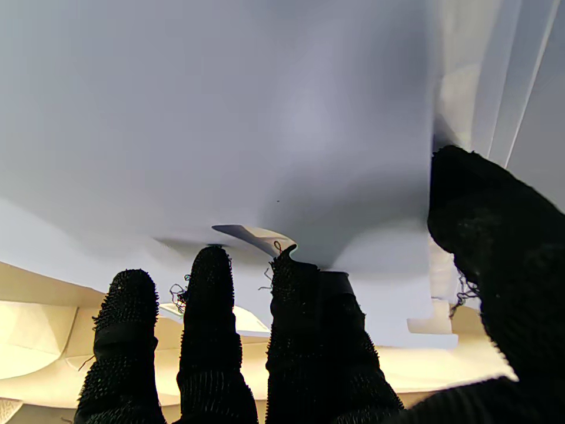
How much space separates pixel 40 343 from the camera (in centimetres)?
47.6

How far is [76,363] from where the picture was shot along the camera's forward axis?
46.1cm

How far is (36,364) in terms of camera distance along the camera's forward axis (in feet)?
1.525

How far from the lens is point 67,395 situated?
0.457 metres

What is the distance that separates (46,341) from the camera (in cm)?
47.6

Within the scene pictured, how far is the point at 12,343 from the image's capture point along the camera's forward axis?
47.8 centimetres

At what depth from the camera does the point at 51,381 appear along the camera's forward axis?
45.7 cm
